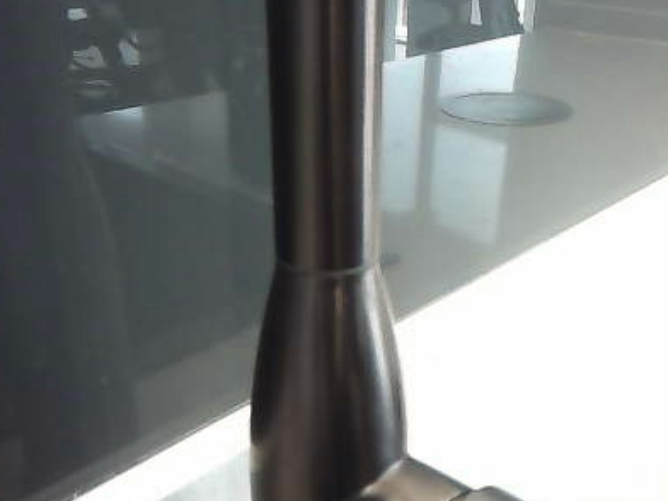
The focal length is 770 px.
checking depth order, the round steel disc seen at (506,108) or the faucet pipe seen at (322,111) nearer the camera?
the faucet pipe
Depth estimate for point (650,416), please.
0.348 meters
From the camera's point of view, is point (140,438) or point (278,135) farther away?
point (140,438)
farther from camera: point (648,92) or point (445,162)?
point (648,92)
